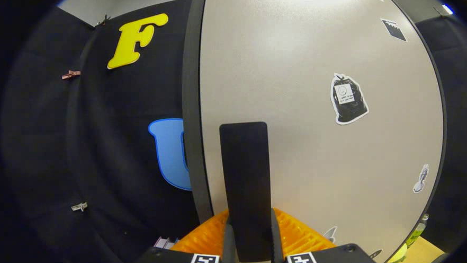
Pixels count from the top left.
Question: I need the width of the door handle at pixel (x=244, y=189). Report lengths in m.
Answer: 0.027 m wide.

